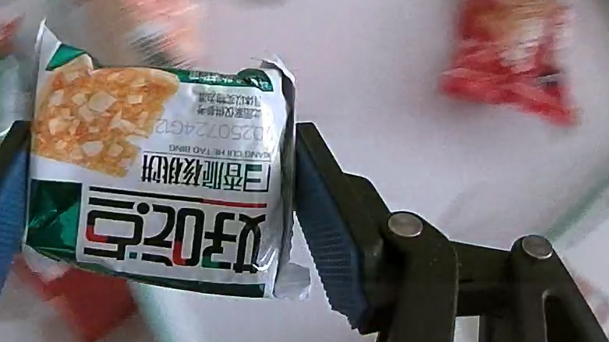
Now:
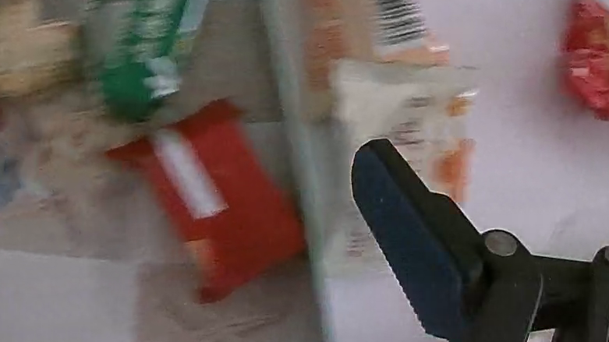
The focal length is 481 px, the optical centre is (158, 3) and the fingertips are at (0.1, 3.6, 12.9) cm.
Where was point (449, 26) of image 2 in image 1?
[266, 51]
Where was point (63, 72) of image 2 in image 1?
out of view
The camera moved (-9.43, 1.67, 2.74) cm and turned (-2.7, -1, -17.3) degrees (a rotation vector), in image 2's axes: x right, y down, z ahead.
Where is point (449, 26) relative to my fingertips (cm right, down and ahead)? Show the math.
Same point in image 1: (266, 51)
Lens distortion: too large to triangulate
Depth by eye ≈ 21.1 cm
Right of the camera ≈ 14.7 cm
Down from the camera ≈ 1.2 cm
From the fingertips = (right, down, depth) - fingertips = (14.7, 1.2, 21.1) - (0.1, 3.6, 12.9) = (14.6, -2.4, 8.2) cm
Would the fingertips close on that exact spot? no
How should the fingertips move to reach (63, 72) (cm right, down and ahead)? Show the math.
Same point in image 1: out of view, so can't triangulate
Depth by eye ≈ 20.5 cm
Right of the camera = (x - centre x) * depth / focal length = (63 - 158) * 20.5 / 481 = -4.0 cm
Down from the camera = (y - centre y) * depth / focal length = (72 - 3) * 20.5 / 481 = 2.9 cm
From the fingertips = (right, down, depth) - fingertips = (-4.0, 2.9, 20.5) - (0.1, 3.6, 12.9) = (-4.1, -0.7, 7.6) cm
Would the fingertips close on that exact spot? no
